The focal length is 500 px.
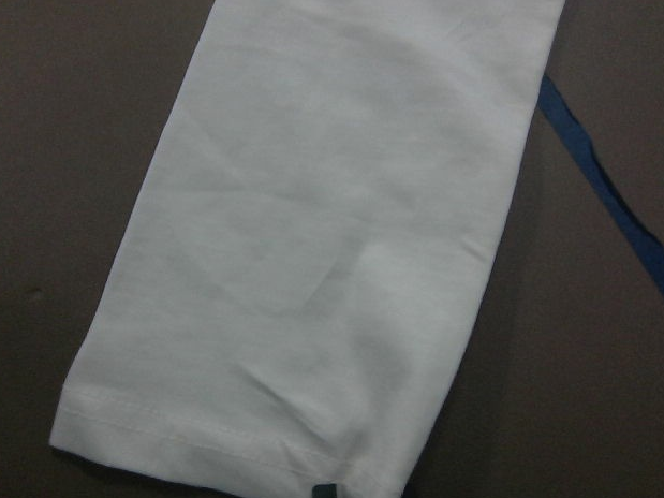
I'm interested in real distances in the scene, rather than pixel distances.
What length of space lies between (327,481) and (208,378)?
49 millimetres

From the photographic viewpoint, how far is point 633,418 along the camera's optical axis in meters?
0.158

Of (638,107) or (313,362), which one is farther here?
(638,107)

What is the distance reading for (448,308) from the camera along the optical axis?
160 millimetres

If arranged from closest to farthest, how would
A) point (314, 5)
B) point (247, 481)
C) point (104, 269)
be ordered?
1. point (247, 481)
2. point (104, 269)
3. point (314, 5)

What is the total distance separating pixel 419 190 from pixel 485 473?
0.308 ft

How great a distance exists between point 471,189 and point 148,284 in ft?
0.381

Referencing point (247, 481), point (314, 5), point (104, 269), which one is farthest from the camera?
point (314, 5)

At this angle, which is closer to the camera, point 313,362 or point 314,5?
point 313,362

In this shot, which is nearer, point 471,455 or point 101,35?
point 471,455

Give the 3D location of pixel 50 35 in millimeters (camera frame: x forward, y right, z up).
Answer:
(198, -112, 85)

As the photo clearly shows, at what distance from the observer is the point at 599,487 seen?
153 mm

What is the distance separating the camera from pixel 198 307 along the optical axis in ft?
0.551

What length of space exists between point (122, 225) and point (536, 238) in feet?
0.477

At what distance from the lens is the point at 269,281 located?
0.555ft

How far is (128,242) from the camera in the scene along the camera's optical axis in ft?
0.573

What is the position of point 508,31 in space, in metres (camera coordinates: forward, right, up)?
(0.191, 0.068, 0.083)

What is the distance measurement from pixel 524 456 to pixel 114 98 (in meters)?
0.191

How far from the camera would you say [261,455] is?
0.154 meters

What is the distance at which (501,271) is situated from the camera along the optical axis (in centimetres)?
17.0

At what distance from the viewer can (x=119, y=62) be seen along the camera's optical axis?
194mm

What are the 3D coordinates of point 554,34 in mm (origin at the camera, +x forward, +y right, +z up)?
(192, 86, 83)

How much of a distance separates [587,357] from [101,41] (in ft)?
0.700
